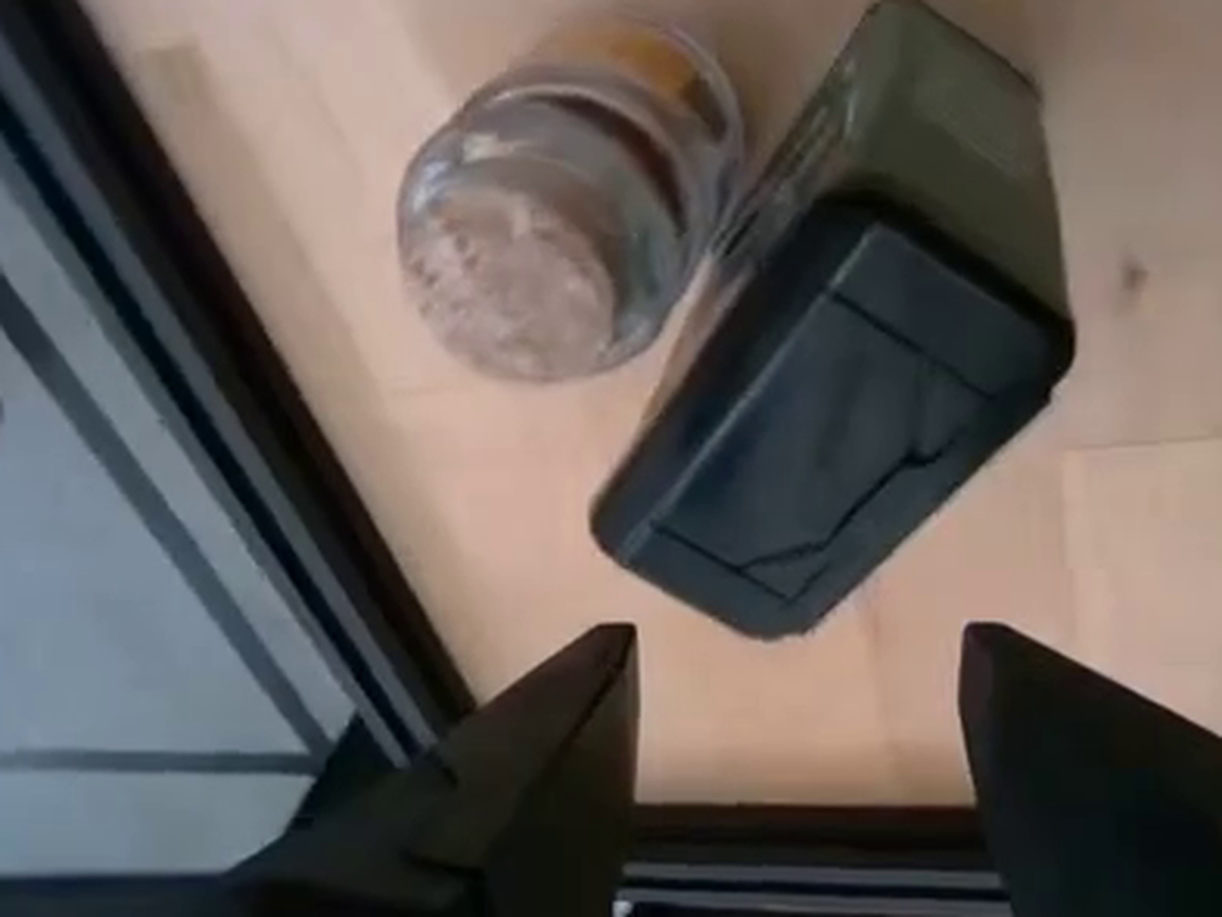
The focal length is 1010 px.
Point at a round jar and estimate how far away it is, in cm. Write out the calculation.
Pixel: (570, 184)
Edges: (472, 96), (677, 300)
Apparent size = √((677 - 472)² + (300 - 96)²) = 289 px
Real size ≈ 3.9 cm
Depth = focal length · real size / apparent size = 1010 · 3.9 / 289 = 13.6 cm
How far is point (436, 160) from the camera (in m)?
0.129
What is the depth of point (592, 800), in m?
0.080
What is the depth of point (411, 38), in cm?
17.1
